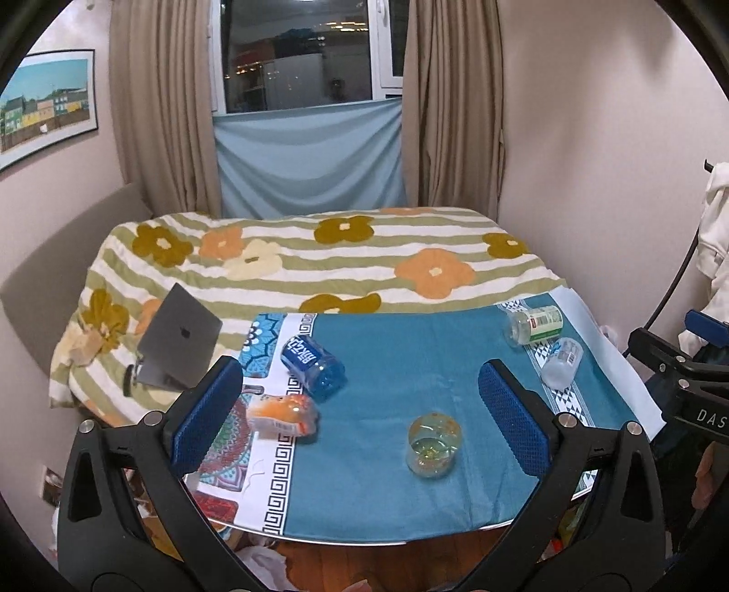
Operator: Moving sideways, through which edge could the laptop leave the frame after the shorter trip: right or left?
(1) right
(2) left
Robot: (2)
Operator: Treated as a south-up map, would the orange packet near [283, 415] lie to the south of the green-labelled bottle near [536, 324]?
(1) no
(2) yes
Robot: (1)
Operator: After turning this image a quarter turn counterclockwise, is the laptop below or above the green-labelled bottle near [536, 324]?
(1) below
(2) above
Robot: (1)
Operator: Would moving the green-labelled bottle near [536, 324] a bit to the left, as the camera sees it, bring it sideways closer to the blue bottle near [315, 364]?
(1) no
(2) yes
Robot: (2)
